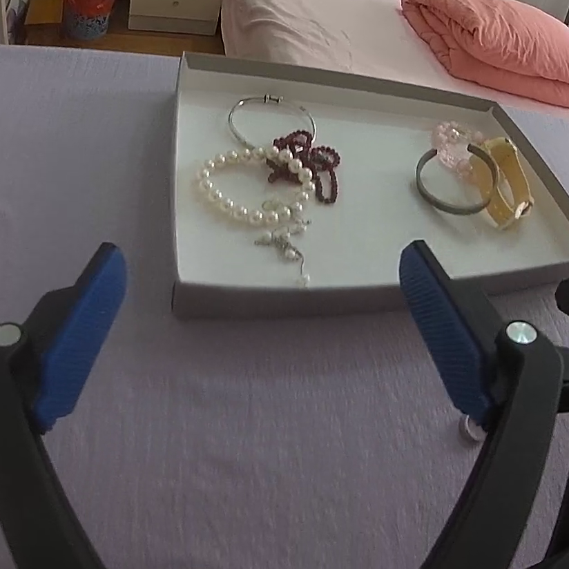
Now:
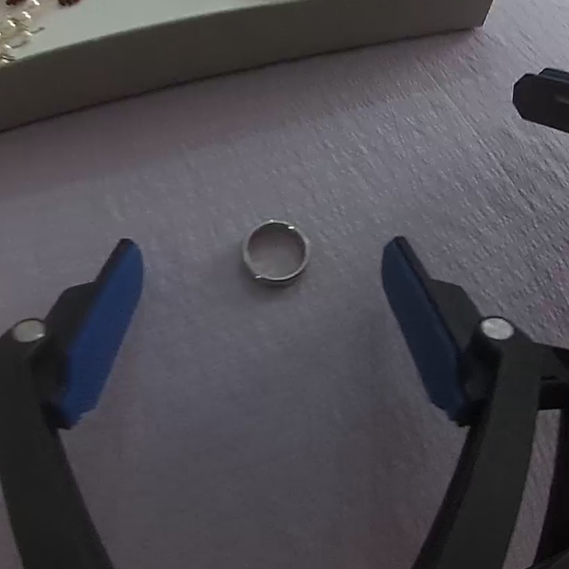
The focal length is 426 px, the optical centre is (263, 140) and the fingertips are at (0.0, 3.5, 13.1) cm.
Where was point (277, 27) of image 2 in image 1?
[491, 283]
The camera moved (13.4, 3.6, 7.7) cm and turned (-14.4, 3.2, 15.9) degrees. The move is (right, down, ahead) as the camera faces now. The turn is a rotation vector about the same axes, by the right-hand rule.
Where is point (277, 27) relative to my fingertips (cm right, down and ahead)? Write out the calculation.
In image 1: (491, 283)
Lens distortion: too large to triangulate
Depth by eye ≈ 16.9 cm
Right of the camera = (x - centre x) · depth / focal length = (277 - 263) · 16.9 / 426 = 0.6 cm
Down from the camera = (y - centre y) · depth / focal length = (27 - 140) · 16.9 / 426 = -4.5 cm
From the fingertips = (right, down, depth) - fingertips = (0.6, -4.5, 16.9) - (0.0, 3.5, 13.1) = (0.6, -8.0, 3.8) cm
Between the fingers? no
